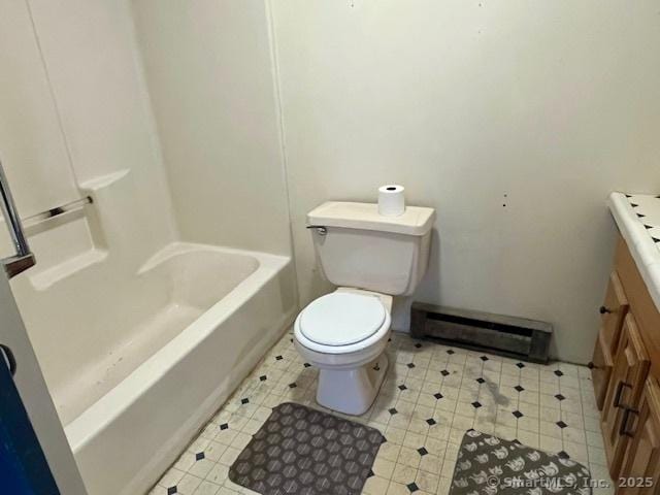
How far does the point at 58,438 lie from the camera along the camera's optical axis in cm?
70

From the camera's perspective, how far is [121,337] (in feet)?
6.75

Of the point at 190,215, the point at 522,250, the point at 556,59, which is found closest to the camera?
the point at 556,59

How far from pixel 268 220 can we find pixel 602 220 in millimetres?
1436

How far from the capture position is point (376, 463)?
1530 millimetres

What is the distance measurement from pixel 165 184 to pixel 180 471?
1.39 m

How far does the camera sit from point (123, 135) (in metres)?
2.06

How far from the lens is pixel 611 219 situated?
5.47 ft

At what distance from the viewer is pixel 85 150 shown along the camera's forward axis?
6.21 feet

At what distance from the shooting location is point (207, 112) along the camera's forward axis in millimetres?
2066

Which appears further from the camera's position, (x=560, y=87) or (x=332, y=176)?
(x=332, y=176)

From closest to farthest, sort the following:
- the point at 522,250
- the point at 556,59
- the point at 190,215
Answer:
the point at 556,59 < the point at 522,250 < the point at 190,215

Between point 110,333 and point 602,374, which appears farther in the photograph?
point 110,333

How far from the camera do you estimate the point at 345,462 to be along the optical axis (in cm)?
154

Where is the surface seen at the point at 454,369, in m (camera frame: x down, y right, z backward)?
(0.54, 0.55, -1.95)

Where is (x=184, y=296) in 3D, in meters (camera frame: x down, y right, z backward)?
(0.26, -0.77, -2.33)

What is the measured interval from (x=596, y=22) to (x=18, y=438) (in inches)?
73.0

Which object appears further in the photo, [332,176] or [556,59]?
[332,176]

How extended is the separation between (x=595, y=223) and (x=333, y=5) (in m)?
1.32

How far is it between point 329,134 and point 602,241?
1183 millimetres

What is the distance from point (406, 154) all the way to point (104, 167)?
4.41 feet

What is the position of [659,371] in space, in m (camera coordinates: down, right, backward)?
(0.29, 0.77, -1.03)

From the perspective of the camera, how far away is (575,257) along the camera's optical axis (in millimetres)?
1771
